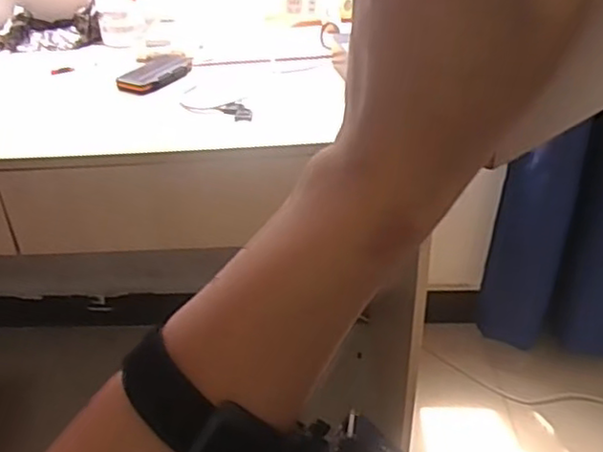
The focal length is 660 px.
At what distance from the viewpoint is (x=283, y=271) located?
0.231 m

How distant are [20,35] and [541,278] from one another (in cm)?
115.9

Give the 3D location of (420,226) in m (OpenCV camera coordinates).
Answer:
(0.041, 0.000, 0.237)

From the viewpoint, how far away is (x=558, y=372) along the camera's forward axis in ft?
4.902

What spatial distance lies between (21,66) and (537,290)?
1119mm

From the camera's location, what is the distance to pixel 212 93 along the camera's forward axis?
3.273ft

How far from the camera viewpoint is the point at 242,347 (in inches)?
8.99

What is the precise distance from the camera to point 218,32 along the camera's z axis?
46.75 inches

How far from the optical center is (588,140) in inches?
51.74

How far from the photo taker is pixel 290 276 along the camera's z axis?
22.9 cm

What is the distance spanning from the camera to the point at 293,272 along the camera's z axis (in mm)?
229

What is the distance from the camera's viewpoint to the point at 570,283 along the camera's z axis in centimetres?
146.0

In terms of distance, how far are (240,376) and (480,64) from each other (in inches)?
4.97

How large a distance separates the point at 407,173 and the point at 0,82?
3.411ft

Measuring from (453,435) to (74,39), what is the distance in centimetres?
109.7

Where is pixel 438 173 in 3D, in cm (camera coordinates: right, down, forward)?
(4.5, -1.7, 22.7)

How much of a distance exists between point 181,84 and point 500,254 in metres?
0.796

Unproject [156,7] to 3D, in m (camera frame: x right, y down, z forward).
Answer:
(-0.280, -0.415, 1.246)
